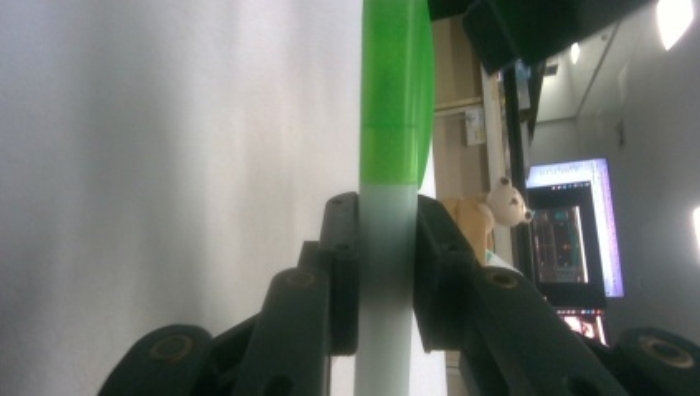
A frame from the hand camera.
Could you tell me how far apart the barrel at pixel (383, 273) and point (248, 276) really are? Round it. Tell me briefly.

From the barrel at pixel (383, 273) to point (248, 276) it is 7 centimetres.

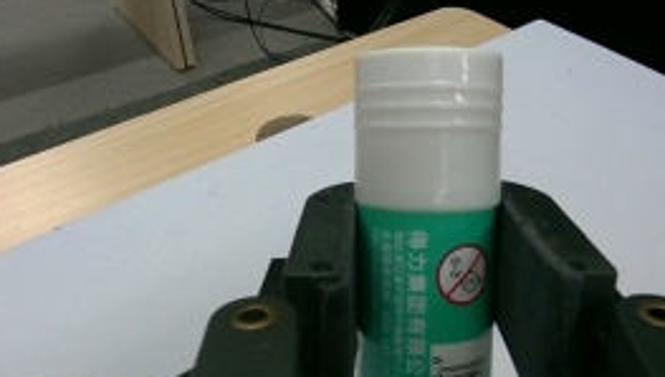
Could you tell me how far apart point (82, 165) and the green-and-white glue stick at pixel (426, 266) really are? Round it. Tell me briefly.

From point (82, 165) to the green-and-white glue stick at pixel (426, 266) it is 32 centimetres.

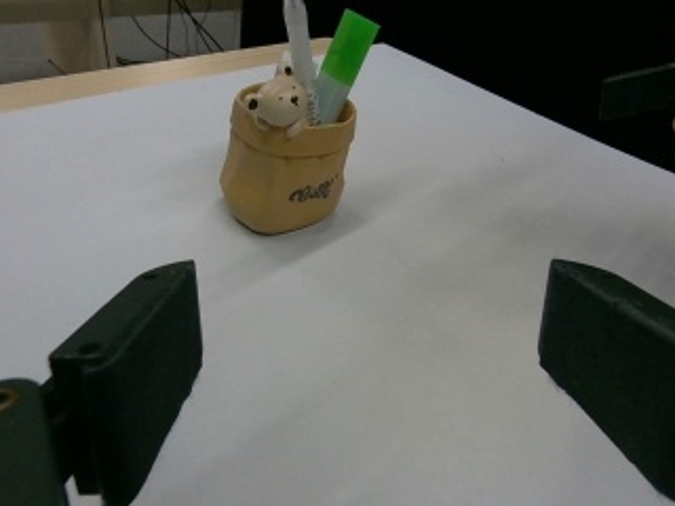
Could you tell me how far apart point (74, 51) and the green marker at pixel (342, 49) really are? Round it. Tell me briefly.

From point (74, 51) to the green marker at pixel (342, 49) it is 180 centimetres.

